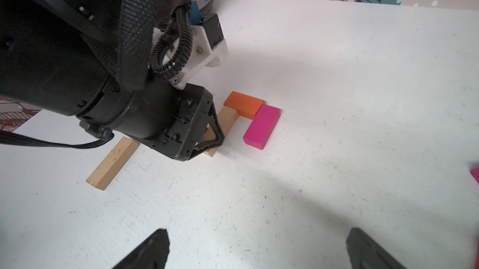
- the light pink block at [260, 129] depth estimate: 248 mm.
- the orange block at [247, 104] depth estimate: 276 mm.
- in-plane offset from the gripper axis to the orange block at [247, 104]: Left: 18 mm / up: 1 mm.
